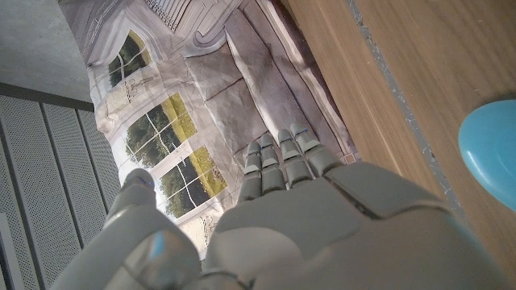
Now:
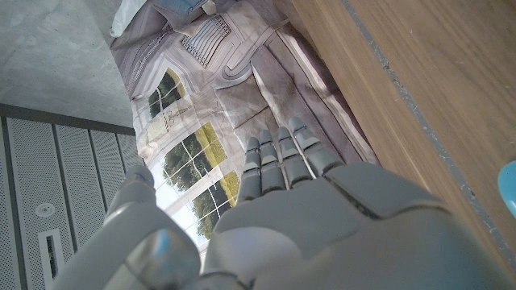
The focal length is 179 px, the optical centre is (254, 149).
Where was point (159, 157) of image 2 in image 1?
[120, 131]
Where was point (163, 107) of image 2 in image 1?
[125, 75]
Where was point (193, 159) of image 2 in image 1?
[160, 133]
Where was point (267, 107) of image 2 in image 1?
[241, 79]
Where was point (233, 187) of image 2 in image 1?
[204, 163]
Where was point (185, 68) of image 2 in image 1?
[150, 31]
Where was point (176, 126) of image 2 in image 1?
[139, 96]
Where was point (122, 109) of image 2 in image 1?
[83, 81]
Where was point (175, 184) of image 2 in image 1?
[140, 161]
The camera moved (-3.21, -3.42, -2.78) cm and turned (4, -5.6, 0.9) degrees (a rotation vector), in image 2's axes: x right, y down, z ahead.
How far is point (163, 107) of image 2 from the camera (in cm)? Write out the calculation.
Match in image 1: (125, 75)
Lens distortion: small, but non-square pixels can throw off triangulation
Estimated depth ≈ 77.2 cm
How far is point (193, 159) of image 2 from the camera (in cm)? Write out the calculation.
Match in image 1: (160, 133)
Lens distortion: small
Without the rotation = (160, 133) rotated by (-4, 5.6, -0.9) degrees = (181, 147)
Disparity in x = 181 − 193 = -12 px
Pixels from centre = 181 − 254 = -73 px
Depth = (focal length × move right − pixels from centre × move ahead) / disparity = (179 × (-3.21) − (-73) × (-2.78)) / (-12) = (-574.59 − 202.94) / (-12) = -777.53 / (-12) = 64.8 cm
